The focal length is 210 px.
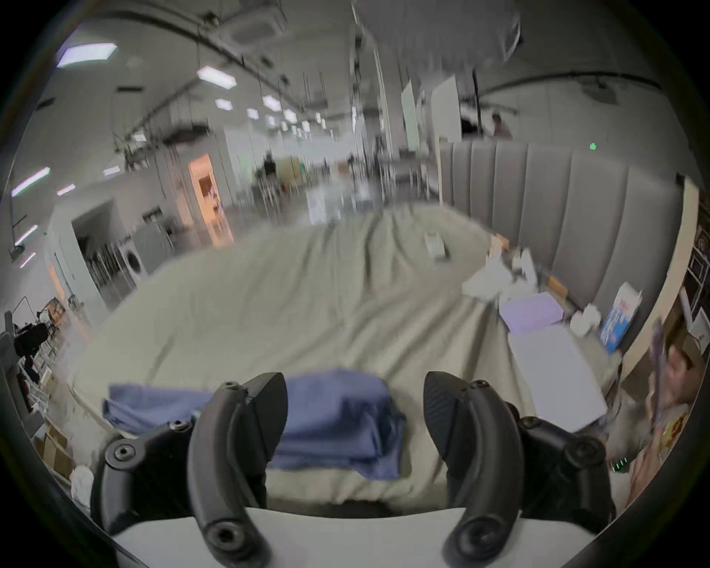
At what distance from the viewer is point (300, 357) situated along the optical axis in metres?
0.365

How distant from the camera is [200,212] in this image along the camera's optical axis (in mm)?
6065

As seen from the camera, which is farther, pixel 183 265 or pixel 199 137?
pixel 199 137

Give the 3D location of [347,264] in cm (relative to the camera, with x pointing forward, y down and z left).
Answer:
(62.2, -5.8, 2.4)

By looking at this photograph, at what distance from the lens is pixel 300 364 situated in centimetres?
35.3

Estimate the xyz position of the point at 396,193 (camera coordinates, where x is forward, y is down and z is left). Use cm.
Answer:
(382.9, -178.6, -82.0)

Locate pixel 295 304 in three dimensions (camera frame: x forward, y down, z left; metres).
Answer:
(0.501, 0.051, 0.147)

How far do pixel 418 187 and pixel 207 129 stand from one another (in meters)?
7.488

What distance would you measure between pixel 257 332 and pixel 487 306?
0.502 meters

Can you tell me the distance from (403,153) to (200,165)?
275.66 inches

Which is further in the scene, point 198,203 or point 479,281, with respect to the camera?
point 198,203

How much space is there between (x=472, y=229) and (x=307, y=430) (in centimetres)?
78.9

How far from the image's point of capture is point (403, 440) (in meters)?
0.219

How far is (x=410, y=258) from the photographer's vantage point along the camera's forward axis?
594mm

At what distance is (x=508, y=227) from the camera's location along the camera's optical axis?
57.0 centimetres

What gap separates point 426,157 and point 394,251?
3.118 meters

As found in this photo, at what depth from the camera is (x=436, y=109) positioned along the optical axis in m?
2.353

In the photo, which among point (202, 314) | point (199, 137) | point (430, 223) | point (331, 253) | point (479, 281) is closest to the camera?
point (479, 281)

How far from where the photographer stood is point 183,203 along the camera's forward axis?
5.621 m

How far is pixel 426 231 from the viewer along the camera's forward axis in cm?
73.7

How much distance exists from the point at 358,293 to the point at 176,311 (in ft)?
2.124

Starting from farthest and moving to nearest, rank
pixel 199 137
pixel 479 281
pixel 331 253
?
pixel 199 137
pixel 331 253
pixel 479 281
